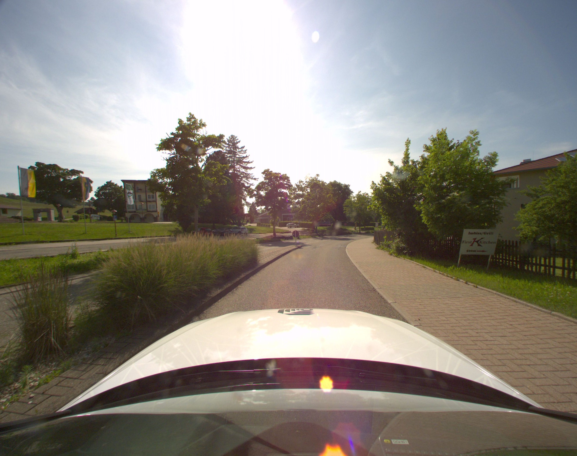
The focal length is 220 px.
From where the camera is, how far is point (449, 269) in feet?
20.9

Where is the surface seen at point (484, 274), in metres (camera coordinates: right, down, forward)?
(5.19, 1.27, 5.86)

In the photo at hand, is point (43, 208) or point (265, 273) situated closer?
point (265, 273)

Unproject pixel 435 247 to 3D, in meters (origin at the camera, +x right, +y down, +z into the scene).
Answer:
(6.21, 0.91, 9.37)

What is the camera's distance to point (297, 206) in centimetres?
5727

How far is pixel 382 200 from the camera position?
446 inches

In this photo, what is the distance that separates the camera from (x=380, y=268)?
775 centimetres

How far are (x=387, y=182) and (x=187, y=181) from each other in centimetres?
1269

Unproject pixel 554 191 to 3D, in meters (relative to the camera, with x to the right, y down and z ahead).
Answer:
(19.16, -2.51, 15.78)

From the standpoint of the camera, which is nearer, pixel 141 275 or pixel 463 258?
pixel 141 275

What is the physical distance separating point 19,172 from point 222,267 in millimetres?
31540

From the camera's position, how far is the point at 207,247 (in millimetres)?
5293

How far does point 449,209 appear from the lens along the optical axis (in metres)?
7.83

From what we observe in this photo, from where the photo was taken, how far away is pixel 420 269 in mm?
7085

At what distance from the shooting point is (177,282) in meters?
3.54

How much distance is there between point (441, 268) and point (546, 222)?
54.8ft

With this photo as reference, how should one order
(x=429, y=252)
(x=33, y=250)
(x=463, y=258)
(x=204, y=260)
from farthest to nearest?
(x=33, y=250)
(x=429, y=252)
(x=463, y=258)
(x=204, y=260)

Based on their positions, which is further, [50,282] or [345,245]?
[345,245]

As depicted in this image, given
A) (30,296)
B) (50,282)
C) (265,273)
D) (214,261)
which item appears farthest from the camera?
(265,273)

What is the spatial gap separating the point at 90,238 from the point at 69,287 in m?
31.8

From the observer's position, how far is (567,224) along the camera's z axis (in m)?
16.6

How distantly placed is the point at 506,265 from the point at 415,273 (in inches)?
157

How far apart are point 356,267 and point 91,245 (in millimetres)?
24461
